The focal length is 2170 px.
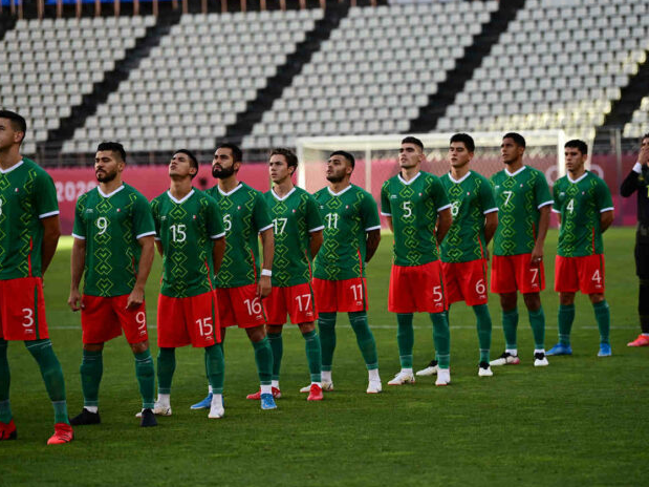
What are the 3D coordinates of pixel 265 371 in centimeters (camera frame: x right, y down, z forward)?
(-42, 91, 1555)

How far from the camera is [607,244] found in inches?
1802

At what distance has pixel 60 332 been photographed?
2573 cm

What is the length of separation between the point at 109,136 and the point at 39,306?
58337 millimetres

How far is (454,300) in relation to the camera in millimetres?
19261

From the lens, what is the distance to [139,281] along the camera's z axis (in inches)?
539

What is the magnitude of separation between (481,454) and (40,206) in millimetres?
3053

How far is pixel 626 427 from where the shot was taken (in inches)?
523

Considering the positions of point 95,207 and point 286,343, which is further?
point 286,343

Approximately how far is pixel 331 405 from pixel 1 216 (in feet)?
11.9

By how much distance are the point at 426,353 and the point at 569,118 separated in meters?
43.3

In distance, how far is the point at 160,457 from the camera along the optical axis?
1211 centimetres

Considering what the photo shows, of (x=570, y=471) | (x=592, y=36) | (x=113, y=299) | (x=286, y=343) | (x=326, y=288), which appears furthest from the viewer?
(x=592, y=36)

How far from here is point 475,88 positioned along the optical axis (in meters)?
67.6

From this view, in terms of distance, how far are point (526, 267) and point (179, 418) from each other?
226 inches

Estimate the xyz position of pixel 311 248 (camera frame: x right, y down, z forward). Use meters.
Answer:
(-0.10, 0.04, 16.67)

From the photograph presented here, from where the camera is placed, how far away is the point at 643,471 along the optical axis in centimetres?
1097

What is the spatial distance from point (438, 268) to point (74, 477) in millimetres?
6840

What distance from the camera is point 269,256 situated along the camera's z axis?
1550 centimetres

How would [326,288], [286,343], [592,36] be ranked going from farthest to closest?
[592,36] → [286,343] → [326,288]

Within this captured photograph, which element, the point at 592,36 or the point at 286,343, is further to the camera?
the point at 592,36

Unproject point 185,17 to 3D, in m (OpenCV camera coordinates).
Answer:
(-4.91, -7.96, 76.52)

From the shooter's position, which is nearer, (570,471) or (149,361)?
(570,471)
